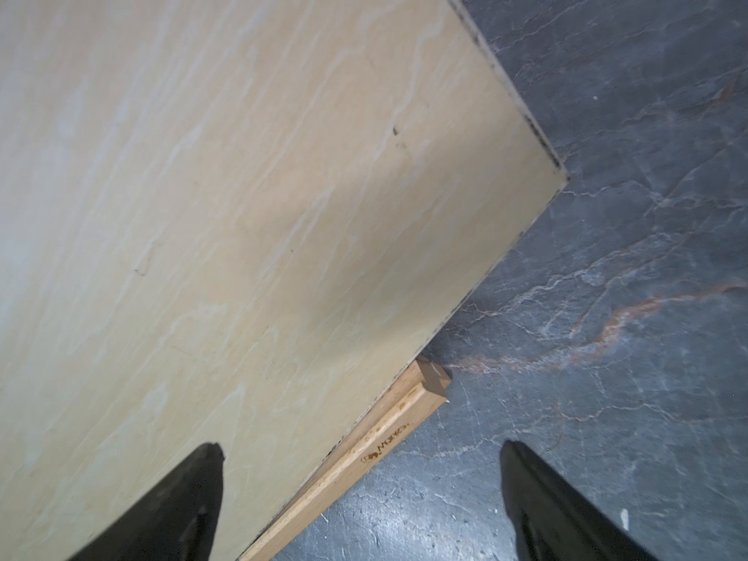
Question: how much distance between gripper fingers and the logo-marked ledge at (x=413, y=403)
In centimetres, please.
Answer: 7.4 cm

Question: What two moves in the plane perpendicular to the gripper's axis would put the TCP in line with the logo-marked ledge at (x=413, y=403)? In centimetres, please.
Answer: right: 2.5 cm; down: 4.0 cm

